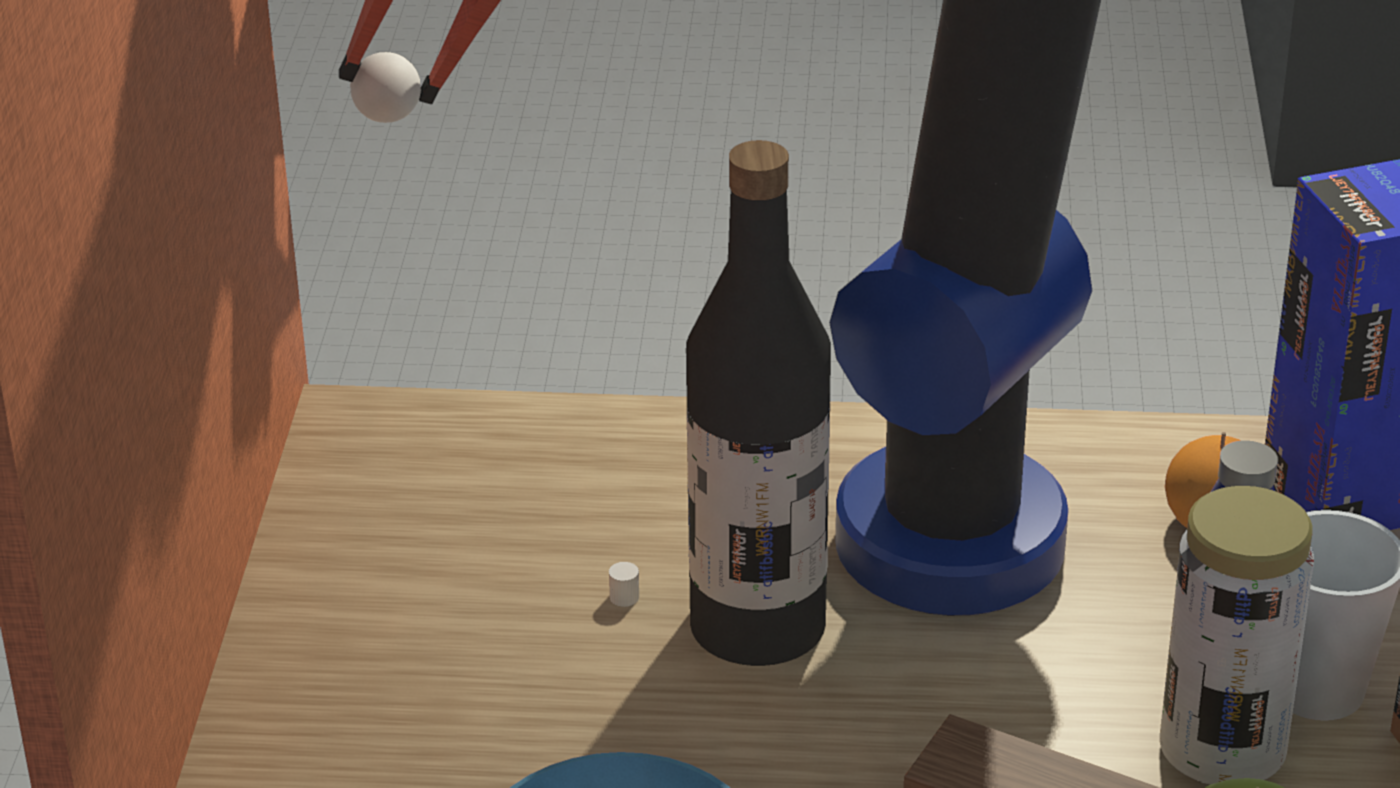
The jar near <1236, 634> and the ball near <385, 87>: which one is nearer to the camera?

The jar

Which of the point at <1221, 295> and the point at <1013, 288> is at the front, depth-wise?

The point at <1013, 288>

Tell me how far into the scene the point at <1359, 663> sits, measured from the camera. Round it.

1.5 m

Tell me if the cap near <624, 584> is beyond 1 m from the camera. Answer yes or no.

Yes

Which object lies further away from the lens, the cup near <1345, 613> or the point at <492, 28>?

The point at <492, 28>

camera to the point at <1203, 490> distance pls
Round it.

1.7 m

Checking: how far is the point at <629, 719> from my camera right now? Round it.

1.6 m

